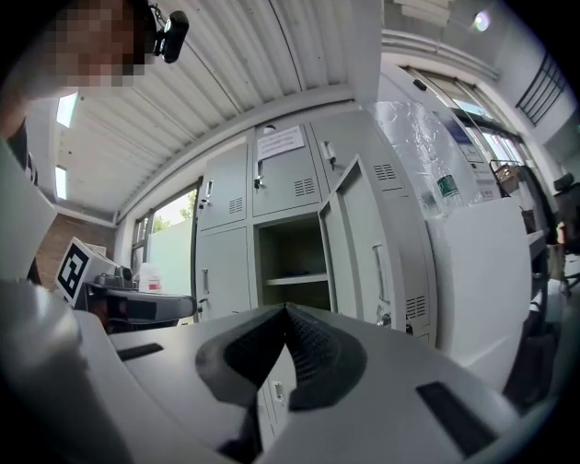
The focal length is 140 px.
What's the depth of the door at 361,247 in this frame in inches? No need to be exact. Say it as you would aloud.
ten inches
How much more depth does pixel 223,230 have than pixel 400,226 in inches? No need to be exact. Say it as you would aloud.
seven inches
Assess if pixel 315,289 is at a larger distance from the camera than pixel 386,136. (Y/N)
Y
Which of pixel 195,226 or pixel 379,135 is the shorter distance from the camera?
pixel 379,135
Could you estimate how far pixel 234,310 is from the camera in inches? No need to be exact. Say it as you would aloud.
eighteen inches
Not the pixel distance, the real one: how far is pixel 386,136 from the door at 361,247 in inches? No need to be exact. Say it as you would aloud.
twenty-one inches
